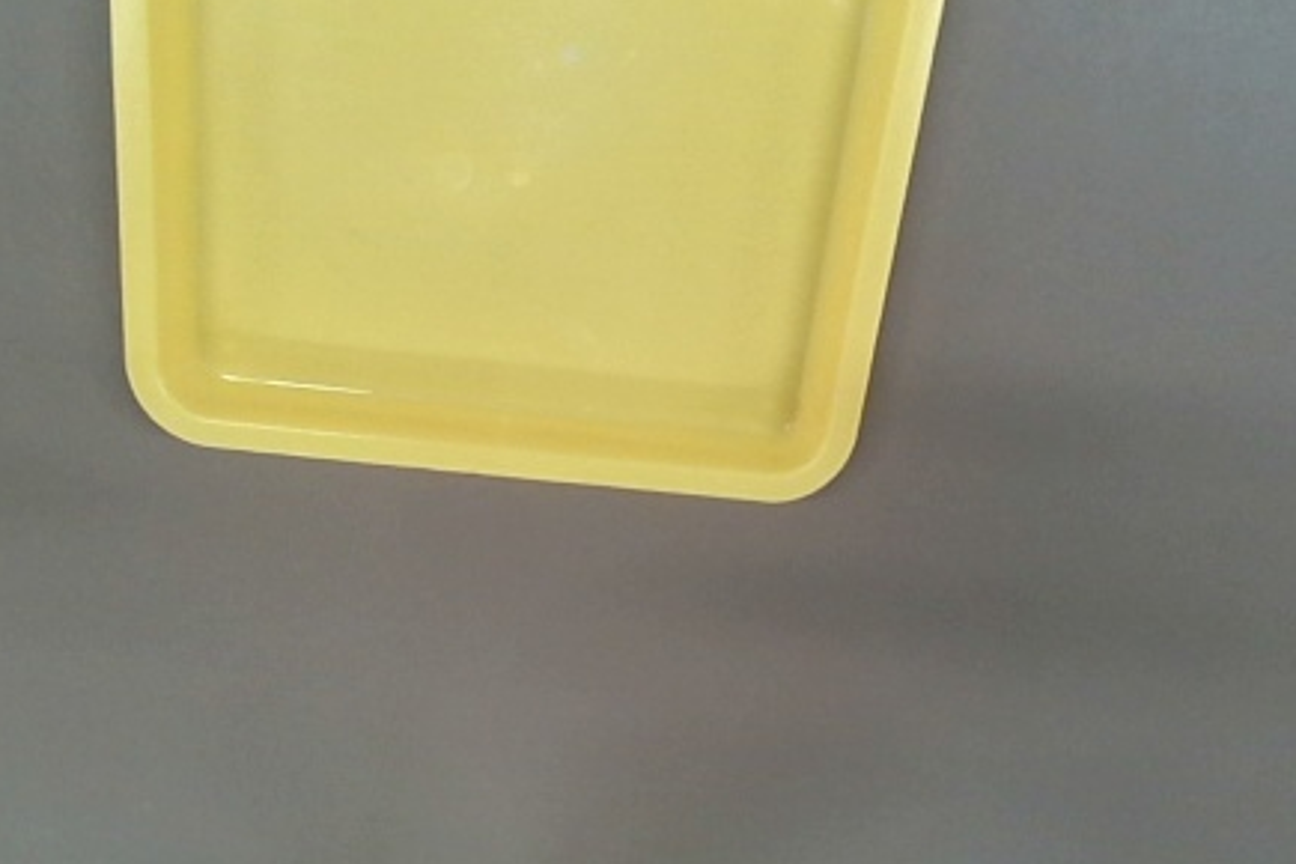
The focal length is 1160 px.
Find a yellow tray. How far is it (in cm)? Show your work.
Position in the image: (519, 132)
Edge pixels: (118, 108), (903, 191)
Apparent size = √((903 - 118)² + (191 - 108)²) = 789 px
Physical size ≈ 33.1 cm
Depth = focal length × physical size / apparent size = 1160 × 33.1 / 789 = 48.7 cm
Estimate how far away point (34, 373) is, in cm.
53.9
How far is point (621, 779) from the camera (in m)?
0.639
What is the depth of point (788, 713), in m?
0.627
